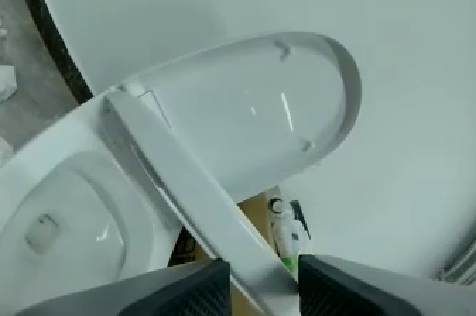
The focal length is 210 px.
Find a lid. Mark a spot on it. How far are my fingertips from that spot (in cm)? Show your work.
Where the fingertips would meet: pixel (277, 254), depth ≈ 11.0 cm
Lid: pixel (260, 107), depth ≈ 51.8 cm
Ahead = object depth − fingertip depth = 51.8 − 11.0 = 40.8 cm
Right of the fingertips ≈ -1.3 cm
Down from the fingertips ≈ -17.3 cm
Straight-line distance = √(ahead² + right² + down²) = √(40.8² + (-1.3)² + (-17.3)²) = 44.3 cm
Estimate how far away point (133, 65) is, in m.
0.66
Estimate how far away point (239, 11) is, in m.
0.60
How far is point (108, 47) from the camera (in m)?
0.61
